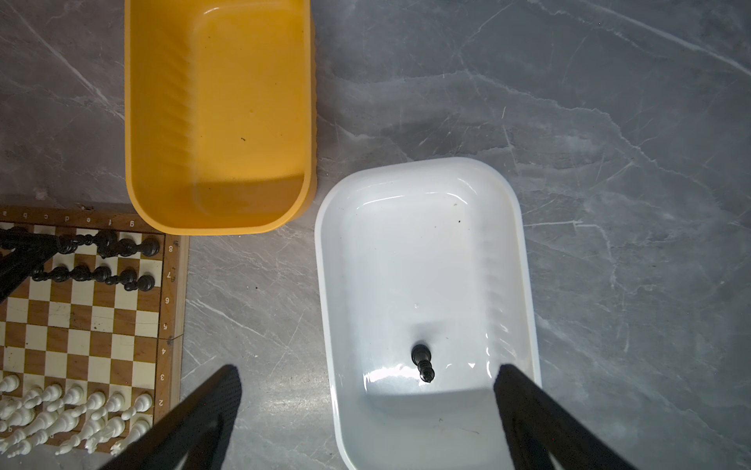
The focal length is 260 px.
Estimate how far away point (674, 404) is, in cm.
25.4
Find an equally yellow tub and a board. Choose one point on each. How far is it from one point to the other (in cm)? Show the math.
Equally yellow tub: pixel (220, 67), depth ≈ 28.9 cm
Board: pixel (92, 335), depth ≈ 28.3 cm
Offset across the image ≈ 30.4 cm
Depth offset = 28.9 − 28.3 = 0.6 cm
Distance = √(offset across the image² + depth offset²) = √(30.4² + 0.6²) = 30.4 cm
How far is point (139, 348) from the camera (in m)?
0.28
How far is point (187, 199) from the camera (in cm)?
27.8
